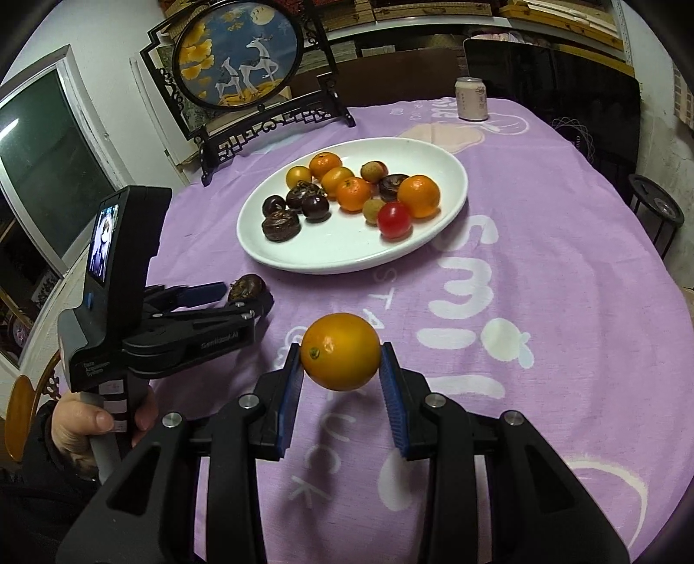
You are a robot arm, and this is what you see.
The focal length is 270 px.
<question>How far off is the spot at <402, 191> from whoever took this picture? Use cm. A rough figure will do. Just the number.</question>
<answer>23</answer>
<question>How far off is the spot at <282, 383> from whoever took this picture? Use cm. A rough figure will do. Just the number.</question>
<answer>9</answer>
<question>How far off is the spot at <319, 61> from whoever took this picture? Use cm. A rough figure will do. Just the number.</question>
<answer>96</answer>
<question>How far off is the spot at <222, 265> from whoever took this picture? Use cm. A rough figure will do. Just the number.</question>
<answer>30</answer>
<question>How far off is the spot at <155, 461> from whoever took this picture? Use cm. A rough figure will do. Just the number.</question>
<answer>5</answer>
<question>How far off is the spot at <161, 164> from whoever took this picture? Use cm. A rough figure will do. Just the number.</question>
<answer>115</answer>
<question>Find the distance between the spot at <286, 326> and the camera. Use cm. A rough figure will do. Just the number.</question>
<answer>21</answer>
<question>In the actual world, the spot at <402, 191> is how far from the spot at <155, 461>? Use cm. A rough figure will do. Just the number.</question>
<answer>25</answer>
